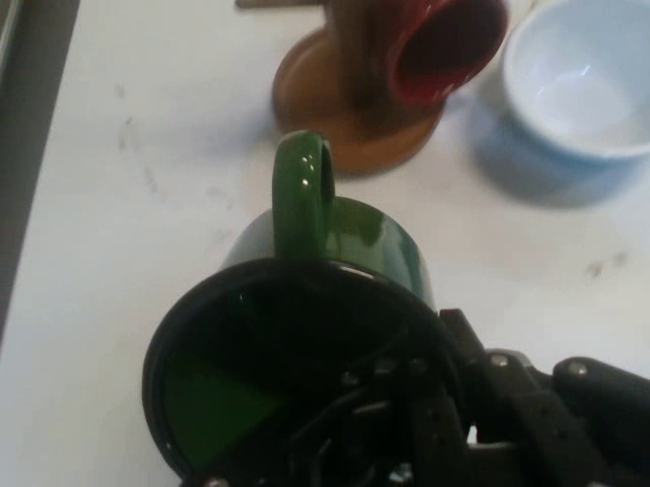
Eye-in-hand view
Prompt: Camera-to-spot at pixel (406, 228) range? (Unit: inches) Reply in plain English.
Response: Roughly 18.9 inches.

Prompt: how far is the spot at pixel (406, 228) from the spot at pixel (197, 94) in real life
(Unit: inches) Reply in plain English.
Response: Roughly 9.0 inches.

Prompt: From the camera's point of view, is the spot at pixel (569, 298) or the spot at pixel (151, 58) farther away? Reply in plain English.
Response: The spot at pixel (151, 58) sits farther back.

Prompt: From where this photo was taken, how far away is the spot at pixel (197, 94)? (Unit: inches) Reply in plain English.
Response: It's 21.8 inches away.

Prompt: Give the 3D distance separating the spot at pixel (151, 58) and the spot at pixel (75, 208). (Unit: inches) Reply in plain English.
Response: Approximately 6.2 inches.

